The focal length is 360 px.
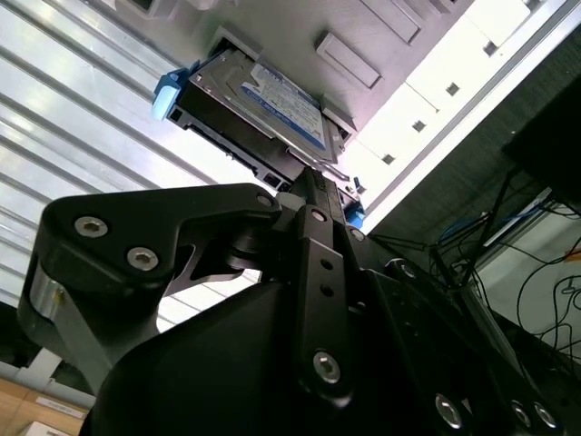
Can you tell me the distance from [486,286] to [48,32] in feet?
4.65

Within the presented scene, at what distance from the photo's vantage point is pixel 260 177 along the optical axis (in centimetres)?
18.0

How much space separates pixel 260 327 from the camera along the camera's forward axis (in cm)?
7.6

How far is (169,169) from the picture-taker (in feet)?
1.14

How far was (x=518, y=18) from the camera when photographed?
27.5 cm

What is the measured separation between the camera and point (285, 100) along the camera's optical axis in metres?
0.23

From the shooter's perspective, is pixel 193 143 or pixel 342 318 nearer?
pixel 342 318

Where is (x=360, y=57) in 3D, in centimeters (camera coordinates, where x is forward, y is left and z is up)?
(28.5, -5.7, 12.5)

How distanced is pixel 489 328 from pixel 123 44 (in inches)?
45.62

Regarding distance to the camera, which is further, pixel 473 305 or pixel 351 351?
pixel 473 305

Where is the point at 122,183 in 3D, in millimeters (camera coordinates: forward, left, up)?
(355, 166, 31)

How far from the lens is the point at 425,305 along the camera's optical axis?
0.10 meters

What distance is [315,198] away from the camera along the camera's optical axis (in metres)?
0.15

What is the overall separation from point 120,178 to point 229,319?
322mm

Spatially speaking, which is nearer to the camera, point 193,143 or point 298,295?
point 298,295

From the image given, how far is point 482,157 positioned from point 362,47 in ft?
3.53

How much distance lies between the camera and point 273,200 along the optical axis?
0.12 meters
